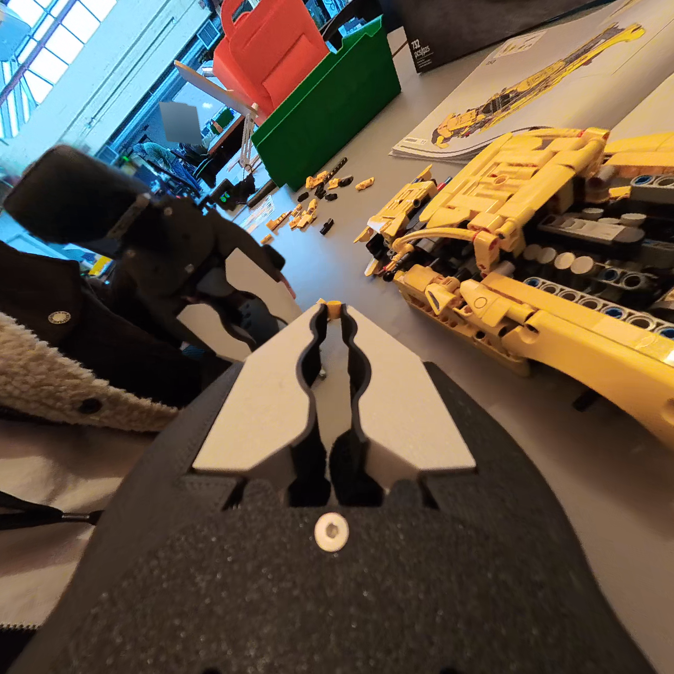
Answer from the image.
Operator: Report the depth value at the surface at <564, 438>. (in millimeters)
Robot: Roughly 128 mm.
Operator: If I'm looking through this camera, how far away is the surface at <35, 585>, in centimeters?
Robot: Roughly 17.7 cm.
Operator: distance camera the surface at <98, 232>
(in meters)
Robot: Roughly 0.157 m.
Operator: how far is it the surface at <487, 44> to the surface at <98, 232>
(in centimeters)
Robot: Roughly 54.2 cm.
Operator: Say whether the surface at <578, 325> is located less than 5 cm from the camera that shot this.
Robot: No.
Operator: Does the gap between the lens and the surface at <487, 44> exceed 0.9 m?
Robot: No.
